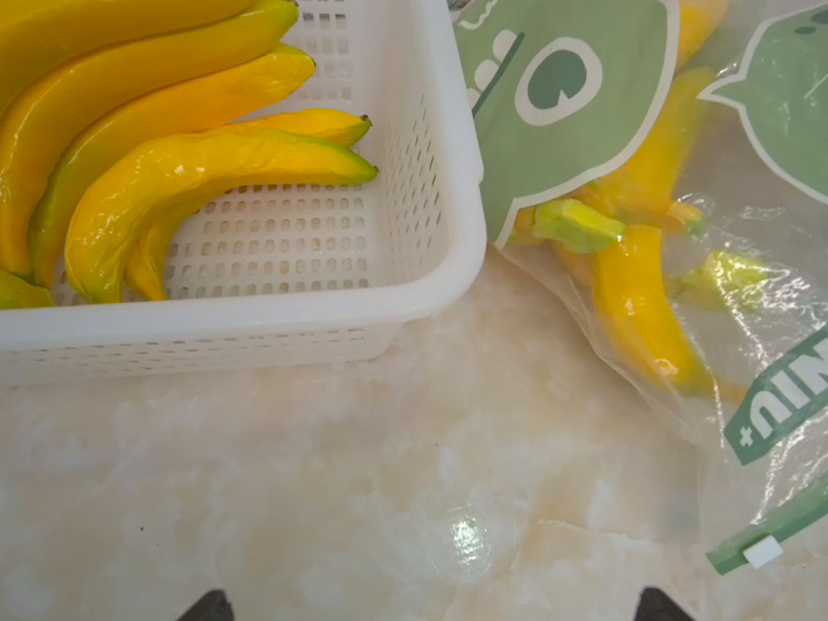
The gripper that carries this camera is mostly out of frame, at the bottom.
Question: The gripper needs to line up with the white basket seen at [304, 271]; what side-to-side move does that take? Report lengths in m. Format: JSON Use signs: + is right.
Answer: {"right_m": -0.081}

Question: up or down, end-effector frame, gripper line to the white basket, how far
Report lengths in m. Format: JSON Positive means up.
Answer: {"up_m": 0.007}

